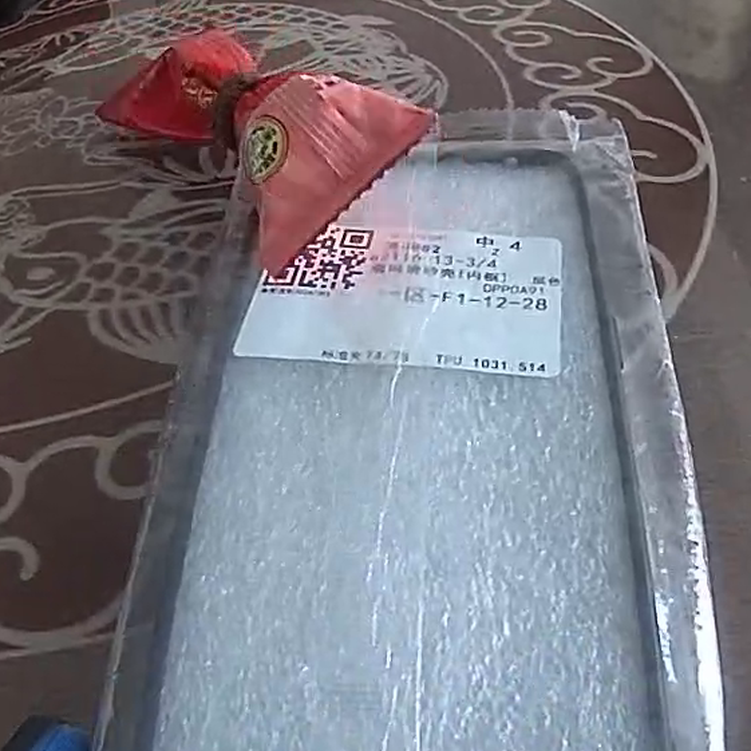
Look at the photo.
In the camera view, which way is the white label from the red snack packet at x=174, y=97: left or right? right
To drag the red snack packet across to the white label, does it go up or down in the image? down
